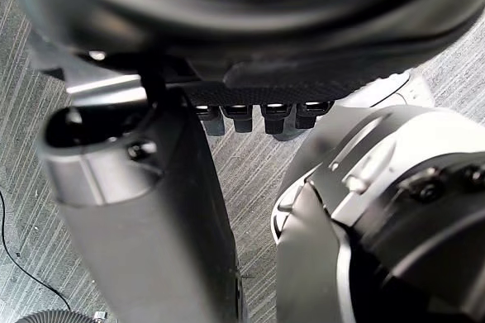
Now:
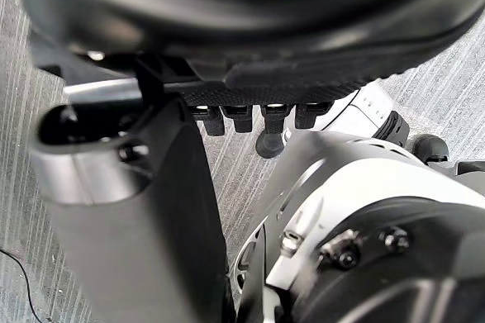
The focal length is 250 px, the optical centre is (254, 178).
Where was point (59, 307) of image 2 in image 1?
[31, 244]
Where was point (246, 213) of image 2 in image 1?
[244, 190]
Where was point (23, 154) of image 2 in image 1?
[29, 78]
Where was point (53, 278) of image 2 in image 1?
[31, 214]
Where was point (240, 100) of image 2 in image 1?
on the gripper
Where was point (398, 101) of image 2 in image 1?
hidden
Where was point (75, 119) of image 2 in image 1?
on the gripper
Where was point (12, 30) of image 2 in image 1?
out of view
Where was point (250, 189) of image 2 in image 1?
[254, 167]
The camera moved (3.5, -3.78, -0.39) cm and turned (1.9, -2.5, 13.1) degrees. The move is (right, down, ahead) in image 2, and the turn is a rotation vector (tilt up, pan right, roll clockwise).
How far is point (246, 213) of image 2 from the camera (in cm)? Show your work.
Match in image 1: (244, 190)
Lens distortion: small
Corrected for the turn = (244, 190) rotated by (-1.9, 2.5, -13.1) degrees = (259, 199)
Parallax in y = 199 - 213 = -14 px
Pixels from centre = 199 - 178 = 21 px
Depth = (focal length * move down - pixels from centre * move ahead) / parallax = (250 * (-3.78) - 21 * (-0.39)) / (-14) = (-945 - (-8.19)) / (-14) = -936.81 / (-14) = 66.9 cm
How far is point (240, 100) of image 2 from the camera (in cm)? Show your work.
Match in image 1: it moves with the camera, so can't triangulate
Depth ≈ 8.5 cm
